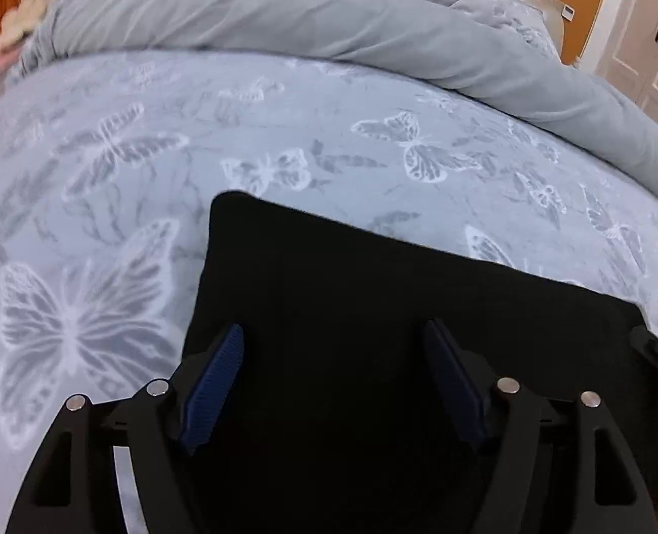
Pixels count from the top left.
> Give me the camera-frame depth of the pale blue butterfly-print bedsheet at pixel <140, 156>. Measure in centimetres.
21.7cm
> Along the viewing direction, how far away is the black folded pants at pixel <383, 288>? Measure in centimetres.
14.6cm
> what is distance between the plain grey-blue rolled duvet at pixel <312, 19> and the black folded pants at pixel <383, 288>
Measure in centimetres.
47.8cm
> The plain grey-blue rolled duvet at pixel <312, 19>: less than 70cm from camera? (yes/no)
yes
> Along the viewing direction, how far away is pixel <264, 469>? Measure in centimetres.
9.7cm
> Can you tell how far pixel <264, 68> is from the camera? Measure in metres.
0.368m
